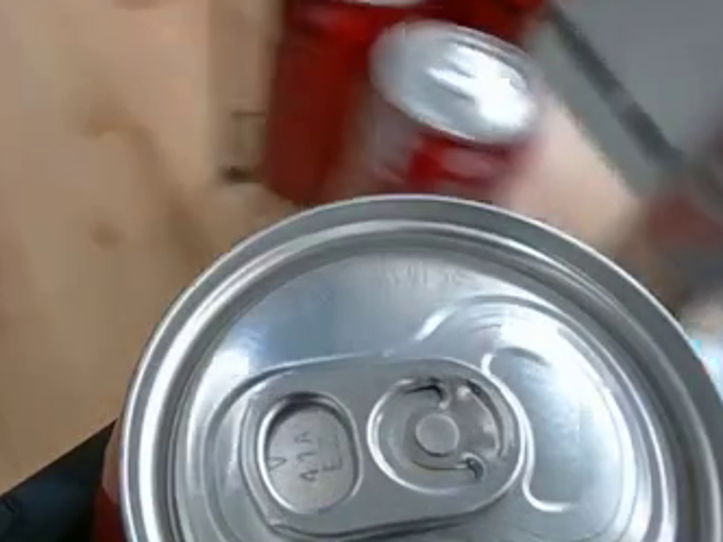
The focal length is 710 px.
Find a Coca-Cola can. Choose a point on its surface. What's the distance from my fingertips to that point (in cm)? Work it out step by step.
Where the fingertips would meet: pixel (397, 444), depth ≈ 10.9 cm
Coca-Cola can: pixel (445, 131), depth ≈ 22.8 cm
Ahead = object depth - fingertip depth = 22.8 - 10.9 = 11.9 cm
Right of the fingertips ≈ 2.7 cm
Down from the fingertips ≈ -8.1 cm
Total distance = √(ahead² + right² + down²) = √(11.9² + 2.7² + (-8.1)²) = 14.6 cm
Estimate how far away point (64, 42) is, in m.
0.45
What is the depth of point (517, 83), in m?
0.24
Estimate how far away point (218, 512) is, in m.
0.06
